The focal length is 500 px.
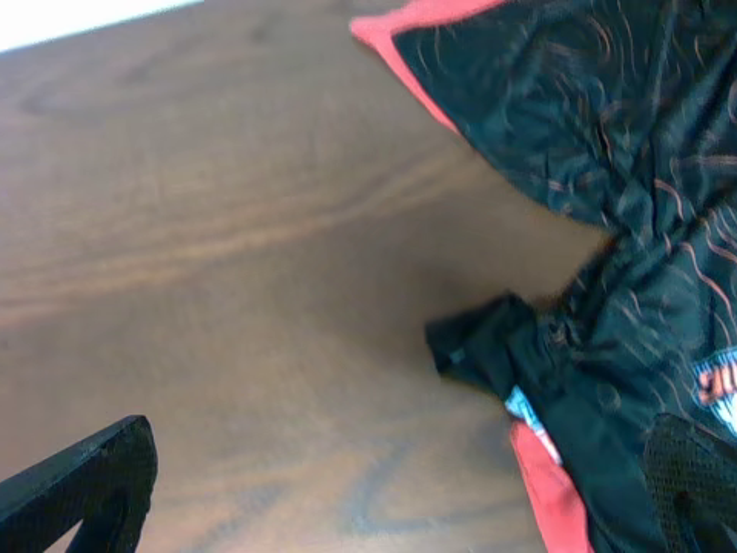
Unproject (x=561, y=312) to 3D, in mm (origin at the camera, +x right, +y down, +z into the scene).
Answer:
(131, 25, 331)

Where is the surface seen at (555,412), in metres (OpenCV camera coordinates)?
(0.117, 0.085, 0.305)

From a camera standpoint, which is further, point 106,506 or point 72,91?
point 72,91

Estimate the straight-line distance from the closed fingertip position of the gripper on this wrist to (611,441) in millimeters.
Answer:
251

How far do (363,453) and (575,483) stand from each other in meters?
0.133

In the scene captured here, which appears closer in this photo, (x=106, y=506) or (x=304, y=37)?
(x=106, y=506)

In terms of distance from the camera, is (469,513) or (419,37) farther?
(419,37)

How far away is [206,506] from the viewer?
328mm

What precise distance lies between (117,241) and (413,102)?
0.942 feet

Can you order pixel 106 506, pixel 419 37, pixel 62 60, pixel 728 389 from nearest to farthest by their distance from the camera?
1. pixel 106 506
2. pixel 728 389
3. pixel 419 37
4. pixel 62 60

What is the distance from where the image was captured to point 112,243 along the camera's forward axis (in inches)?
16.86

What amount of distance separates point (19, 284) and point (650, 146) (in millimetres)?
526

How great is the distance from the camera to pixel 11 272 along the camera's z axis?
0.427 m

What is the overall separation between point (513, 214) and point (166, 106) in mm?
347

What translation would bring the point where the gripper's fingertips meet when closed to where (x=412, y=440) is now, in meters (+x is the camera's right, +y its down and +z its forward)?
(0.024, 0.074, 0.235)

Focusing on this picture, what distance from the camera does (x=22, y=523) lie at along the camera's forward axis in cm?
6.6

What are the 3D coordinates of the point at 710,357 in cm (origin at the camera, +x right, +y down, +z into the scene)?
(22.5, 5.3, 31.3)

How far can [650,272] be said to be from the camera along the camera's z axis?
1.068 ft

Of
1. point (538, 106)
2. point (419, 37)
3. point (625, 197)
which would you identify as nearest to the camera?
point (625, 197)

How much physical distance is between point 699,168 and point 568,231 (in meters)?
0.115

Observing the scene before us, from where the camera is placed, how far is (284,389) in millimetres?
356

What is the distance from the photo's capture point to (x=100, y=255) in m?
0.424

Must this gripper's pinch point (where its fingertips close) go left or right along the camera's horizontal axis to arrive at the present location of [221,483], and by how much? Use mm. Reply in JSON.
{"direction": "left", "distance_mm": 101}

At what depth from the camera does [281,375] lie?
361mm

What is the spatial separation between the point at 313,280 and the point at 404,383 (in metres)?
0.108

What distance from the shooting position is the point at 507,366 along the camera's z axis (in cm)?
32.3

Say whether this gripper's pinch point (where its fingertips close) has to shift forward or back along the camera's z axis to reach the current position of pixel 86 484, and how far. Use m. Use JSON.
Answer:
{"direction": "back", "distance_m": 0.017}
